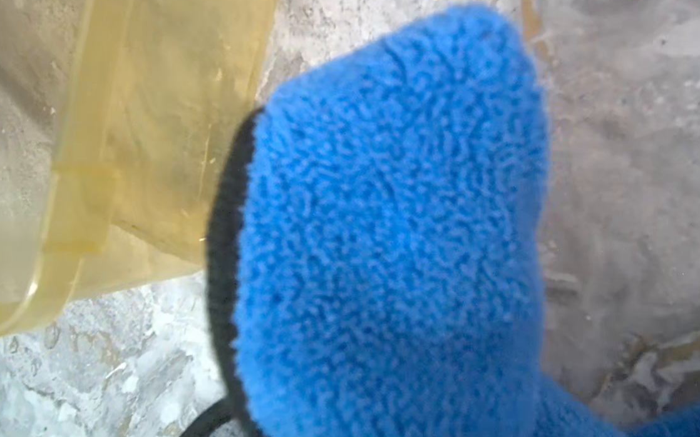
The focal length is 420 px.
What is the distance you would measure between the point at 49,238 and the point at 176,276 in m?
0.062

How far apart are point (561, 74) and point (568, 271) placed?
0.050 metres

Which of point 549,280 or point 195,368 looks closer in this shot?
point 549,280

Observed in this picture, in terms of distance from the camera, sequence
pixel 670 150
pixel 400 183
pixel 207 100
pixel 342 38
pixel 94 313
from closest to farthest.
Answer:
pixel 400 183
pixel 670 150
pixel 342 38
pixel 207 100
pixel 94 313

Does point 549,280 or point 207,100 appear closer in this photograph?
point 549,280

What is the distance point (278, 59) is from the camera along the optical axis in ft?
0.516

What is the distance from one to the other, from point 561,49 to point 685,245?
5.6 cm

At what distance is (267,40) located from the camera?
16.0cm

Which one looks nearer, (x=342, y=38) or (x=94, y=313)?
(x=342, y=38)

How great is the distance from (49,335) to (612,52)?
264 millimetres

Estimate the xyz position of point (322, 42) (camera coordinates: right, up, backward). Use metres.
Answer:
(-0.009, 0.058, -0.148)

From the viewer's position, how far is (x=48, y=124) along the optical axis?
0.759 feet

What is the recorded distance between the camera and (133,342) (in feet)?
0.627

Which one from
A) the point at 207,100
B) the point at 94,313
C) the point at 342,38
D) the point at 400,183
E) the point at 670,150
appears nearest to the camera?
the point at 400,183

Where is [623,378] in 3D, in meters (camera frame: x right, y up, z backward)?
(0.069, -0.038, -0.100)

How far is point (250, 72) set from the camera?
16.3 cm

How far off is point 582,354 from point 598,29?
80mm

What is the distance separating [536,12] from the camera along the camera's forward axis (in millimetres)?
112

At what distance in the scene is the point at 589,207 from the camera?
10.5 cm

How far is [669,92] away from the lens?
96 millimetres

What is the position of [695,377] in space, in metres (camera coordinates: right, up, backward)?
(0.082, -0.035, -0.093)

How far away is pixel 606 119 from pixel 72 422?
25.0 cm

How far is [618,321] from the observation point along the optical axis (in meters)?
0.101
